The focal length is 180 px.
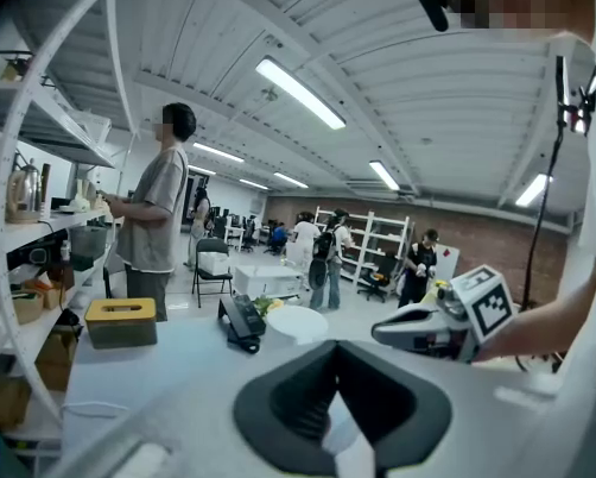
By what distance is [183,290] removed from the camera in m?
2.369

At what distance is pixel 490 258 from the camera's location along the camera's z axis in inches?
100.24

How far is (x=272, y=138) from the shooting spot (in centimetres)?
327.7

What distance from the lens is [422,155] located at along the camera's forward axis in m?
2.485

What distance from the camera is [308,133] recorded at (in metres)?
3.113

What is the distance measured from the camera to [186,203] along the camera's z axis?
20.851ft

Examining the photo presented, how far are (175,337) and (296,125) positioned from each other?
3.354m

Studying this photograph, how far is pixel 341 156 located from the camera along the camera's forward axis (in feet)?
12.079

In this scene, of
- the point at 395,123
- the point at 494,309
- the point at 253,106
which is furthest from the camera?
the point at 253,106

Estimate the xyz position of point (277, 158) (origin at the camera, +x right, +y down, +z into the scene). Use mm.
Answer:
(-599, -2168, 4735)

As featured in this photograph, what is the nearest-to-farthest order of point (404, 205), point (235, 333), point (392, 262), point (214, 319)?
point (235, 333), point (214, 319), point (392, 262), point (404, 205)

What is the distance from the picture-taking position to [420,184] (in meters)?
3.595

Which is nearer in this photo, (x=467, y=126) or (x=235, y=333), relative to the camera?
(x=235, y=333)

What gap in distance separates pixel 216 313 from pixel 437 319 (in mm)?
2326

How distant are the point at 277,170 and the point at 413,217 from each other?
3.901m

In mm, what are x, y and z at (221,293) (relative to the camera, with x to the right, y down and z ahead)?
(-1146, 775, 2537)

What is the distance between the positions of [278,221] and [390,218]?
3.266 meters

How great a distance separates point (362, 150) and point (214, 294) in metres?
3.540

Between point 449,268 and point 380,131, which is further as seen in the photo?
point 449,268

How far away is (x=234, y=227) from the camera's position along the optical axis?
539.3 centimetres

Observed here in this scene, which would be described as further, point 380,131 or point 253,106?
point 253,106

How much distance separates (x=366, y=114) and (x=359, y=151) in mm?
1433

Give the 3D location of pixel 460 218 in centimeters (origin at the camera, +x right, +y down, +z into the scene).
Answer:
(373.6, -57.5, 316.0)
